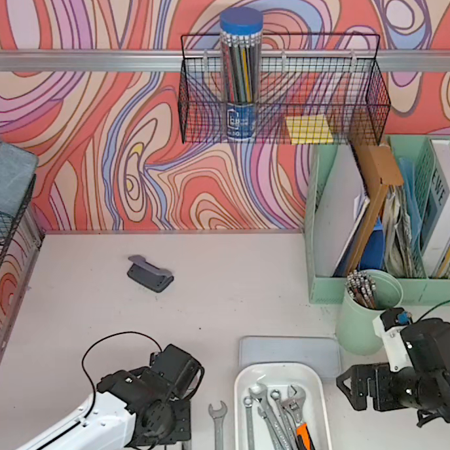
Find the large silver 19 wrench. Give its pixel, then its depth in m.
(259, 393), 0.937 m
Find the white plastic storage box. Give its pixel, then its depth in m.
(317, 382), 0.892 m
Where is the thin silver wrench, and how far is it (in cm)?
(247, 400), 93.0 cm
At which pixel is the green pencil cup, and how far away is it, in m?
(368, 294), 0.893 m
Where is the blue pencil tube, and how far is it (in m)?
(241, 71), 0.770 m
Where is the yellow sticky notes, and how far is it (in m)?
(314, 128), 0.927 m
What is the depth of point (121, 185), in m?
1.157
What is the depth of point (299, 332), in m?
1.041
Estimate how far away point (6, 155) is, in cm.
81.5
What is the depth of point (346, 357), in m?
0.998
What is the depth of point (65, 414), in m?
0.543
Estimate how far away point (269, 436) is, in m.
0.891
